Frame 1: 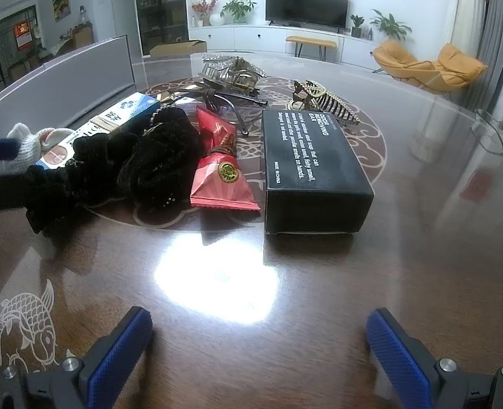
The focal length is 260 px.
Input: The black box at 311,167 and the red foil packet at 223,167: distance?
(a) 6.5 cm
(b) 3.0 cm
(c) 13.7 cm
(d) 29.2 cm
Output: (a) 6.5 cm
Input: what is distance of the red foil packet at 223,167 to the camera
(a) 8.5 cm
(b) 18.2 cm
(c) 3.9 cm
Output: (b) 18.2 cm
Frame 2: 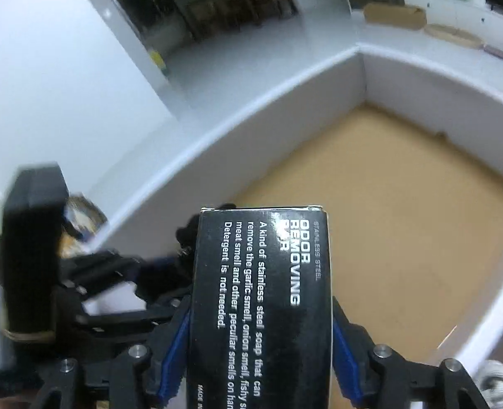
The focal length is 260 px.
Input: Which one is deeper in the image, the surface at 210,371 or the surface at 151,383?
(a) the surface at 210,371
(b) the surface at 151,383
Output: (a) the surface at 210,371
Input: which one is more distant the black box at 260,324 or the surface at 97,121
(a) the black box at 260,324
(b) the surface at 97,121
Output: (b) the surface at 97,121
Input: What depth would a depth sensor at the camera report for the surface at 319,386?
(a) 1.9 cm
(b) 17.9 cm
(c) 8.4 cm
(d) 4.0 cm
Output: (c) 8.4 cm
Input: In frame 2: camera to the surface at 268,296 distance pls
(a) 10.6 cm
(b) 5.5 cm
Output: (a) 10.6 cm
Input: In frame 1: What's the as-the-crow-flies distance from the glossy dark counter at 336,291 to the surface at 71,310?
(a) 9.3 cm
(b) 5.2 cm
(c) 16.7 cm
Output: (c) 16.7 cm
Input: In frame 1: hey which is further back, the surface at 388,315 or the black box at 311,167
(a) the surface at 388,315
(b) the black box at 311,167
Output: (b) the black box at 311,167
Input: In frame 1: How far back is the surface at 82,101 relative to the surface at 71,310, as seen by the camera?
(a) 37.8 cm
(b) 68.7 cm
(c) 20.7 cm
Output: (c) 20.7 cm
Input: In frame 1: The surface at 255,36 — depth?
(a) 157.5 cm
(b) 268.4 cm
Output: (b) 268.4 cm
